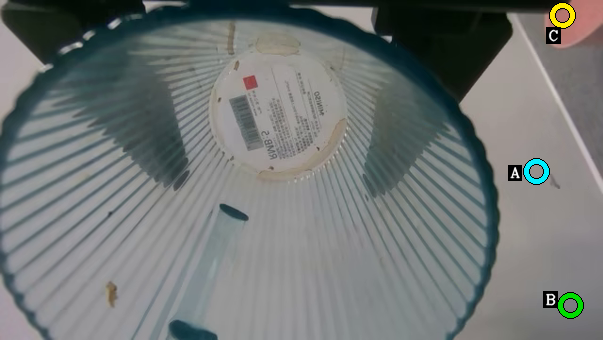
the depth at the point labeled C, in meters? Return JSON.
{"value_m": 0.278}

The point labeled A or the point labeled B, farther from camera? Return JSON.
{"value": "point labeled A"}

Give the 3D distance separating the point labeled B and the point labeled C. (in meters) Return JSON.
{"value_m": 0.250}

